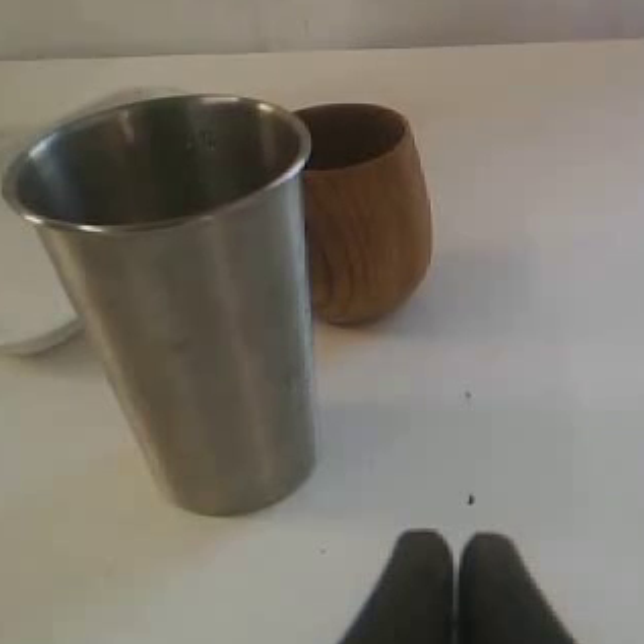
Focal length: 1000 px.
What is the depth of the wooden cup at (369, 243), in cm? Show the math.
Actual span ≈ 9.0 cm
Opposite edges: (360, 104), (375, 320)
Span in pixels = √((375 − 360)² + (320 − 104)²) = 217 px
Depth = focal length × actual span ÷ span in pixels = 1000 × 9.0 ÷ 217 = 41.5 cm
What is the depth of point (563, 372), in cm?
39.9
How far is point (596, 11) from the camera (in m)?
0.706
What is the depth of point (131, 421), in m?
0.324
